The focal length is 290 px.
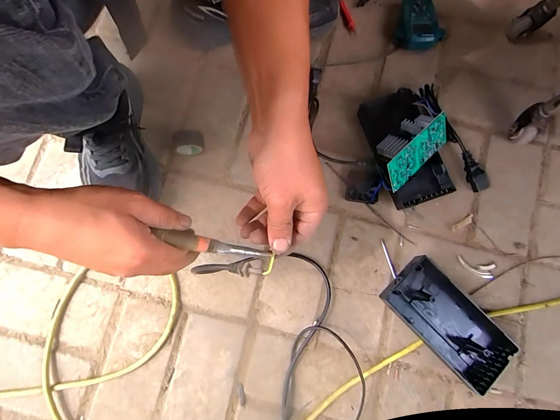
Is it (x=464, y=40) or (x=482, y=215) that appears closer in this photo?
(x=482, y=215)

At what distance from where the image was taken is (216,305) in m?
0.439

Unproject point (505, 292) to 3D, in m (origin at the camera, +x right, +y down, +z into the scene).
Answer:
(0.342, 0.126, 0.440)

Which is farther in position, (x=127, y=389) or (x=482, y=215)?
(x=482, y=215)

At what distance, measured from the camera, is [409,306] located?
424 millimetres

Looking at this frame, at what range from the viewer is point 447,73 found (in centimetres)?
50.4

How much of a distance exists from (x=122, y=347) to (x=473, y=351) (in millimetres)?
500

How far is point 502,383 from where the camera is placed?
1.360ft

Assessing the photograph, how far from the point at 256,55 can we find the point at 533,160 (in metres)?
0.501

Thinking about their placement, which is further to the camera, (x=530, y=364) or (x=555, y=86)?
(x=555, y=86)

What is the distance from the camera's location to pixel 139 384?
418 mm

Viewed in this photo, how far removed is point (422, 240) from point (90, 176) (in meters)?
0.506

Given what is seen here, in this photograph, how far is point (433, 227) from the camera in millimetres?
463

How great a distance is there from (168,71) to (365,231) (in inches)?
16.79

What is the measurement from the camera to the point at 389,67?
504mm

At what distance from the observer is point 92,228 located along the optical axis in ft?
0.734

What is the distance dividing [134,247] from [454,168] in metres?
0.479

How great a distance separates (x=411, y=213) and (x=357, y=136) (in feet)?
0.503

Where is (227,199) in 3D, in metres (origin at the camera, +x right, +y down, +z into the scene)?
(-0.085, -0.018, 0.473)

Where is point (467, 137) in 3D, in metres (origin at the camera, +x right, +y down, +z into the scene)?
(0.313, -0.121, 0.486)

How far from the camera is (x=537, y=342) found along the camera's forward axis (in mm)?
422
